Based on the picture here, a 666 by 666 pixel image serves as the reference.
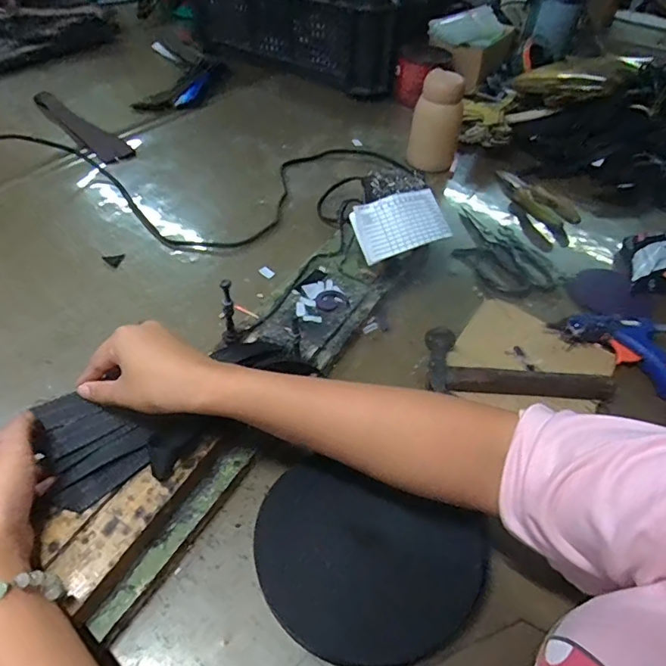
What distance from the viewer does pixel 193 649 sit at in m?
0.34

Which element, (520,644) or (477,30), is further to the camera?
(477,30)

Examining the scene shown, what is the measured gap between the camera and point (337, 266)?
606 mm

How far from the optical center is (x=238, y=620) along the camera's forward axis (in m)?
0.36

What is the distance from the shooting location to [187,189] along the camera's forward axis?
0.74 m

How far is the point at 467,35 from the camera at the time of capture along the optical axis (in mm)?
1014

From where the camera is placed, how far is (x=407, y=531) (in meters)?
0.39

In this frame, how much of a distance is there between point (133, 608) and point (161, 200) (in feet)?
1.81

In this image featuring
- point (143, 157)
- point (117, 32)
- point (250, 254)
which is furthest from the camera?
point (117, 32)

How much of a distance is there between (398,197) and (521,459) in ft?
1.10

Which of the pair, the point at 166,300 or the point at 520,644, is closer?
the point at 520,644

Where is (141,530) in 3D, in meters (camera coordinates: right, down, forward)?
(-0.139, 0.143, 0.356)

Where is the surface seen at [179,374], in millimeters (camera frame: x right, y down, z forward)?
(-111, 30, 357)

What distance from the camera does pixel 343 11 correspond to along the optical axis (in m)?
0.92

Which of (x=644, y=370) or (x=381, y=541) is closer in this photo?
(x=381, y=541)

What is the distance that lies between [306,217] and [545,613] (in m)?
0.53

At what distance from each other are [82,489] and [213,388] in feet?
0.43

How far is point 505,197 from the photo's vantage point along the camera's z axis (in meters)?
0.77

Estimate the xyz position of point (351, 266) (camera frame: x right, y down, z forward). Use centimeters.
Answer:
(2.3, -8.1, 60.5)

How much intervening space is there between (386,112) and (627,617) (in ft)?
3.21

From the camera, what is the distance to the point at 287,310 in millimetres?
551

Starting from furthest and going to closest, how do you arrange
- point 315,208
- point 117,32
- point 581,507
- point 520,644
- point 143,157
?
point 117,32
point 143,157
point 315,208
point 520,644
point 581,507

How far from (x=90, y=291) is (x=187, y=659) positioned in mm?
413
